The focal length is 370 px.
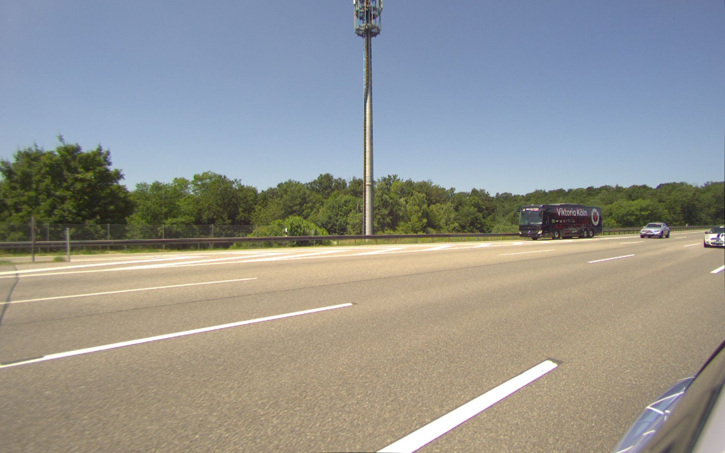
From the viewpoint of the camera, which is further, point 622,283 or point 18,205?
point 18,205

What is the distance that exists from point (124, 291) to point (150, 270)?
3324 millimetres

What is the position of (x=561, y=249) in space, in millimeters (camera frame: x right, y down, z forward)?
(11155, 1442, 20508)

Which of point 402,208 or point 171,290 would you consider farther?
point 402,208

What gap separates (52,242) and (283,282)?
18.6 m

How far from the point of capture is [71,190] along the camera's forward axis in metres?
22.7

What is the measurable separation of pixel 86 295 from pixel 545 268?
12.1 meters

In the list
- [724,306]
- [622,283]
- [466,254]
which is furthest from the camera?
[466,254]

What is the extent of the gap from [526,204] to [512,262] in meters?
26.3

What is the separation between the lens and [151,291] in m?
7.61

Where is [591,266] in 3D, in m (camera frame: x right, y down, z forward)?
(7.90, 1.45, 12.69)

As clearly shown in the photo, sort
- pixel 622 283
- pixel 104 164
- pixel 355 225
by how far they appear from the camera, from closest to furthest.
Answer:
pixel 622 283 < pixel 104 164 < pixel 355 225

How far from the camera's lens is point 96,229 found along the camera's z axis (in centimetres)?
2296

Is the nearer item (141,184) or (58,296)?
(58,296)

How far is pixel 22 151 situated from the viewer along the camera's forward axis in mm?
23045

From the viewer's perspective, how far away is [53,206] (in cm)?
2180

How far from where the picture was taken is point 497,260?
14.3 meters

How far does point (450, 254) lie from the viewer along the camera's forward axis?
17066mm

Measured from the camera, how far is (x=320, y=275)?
32.7 ft

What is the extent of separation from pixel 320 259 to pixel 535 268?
7409 millimetres

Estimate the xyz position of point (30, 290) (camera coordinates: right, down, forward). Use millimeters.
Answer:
(-6630, 1341, 7605)

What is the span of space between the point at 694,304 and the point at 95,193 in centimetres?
3144

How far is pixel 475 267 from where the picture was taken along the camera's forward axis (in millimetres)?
12071
